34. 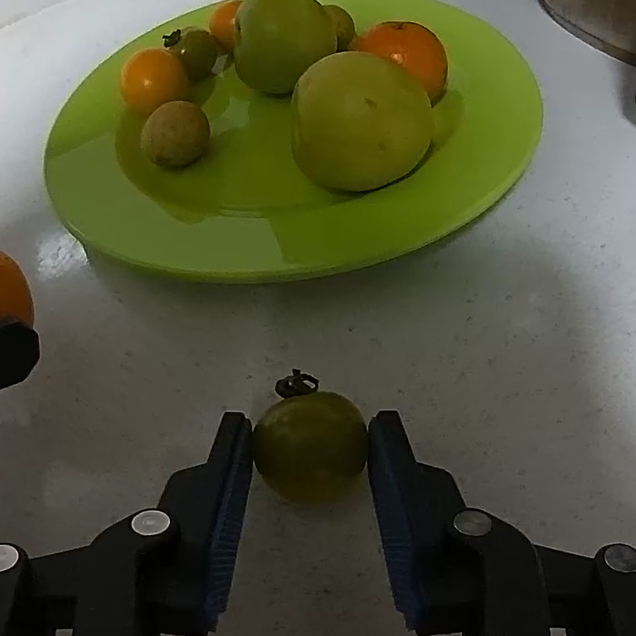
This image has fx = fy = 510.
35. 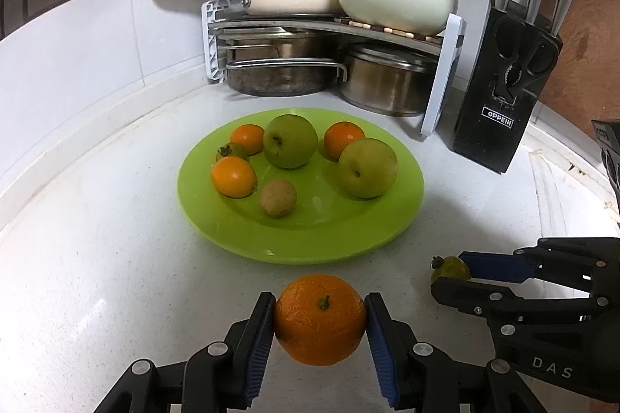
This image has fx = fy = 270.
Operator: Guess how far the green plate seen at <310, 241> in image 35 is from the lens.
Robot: From the lens, the green plate seen at <310, 241> in image 35 is about 0.181 metres away.
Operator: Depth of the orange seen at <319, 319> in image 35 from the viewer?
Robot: Along the camera's viewing axis, the orange seen at <319, 319> in image 35 is 0.098 metres out.
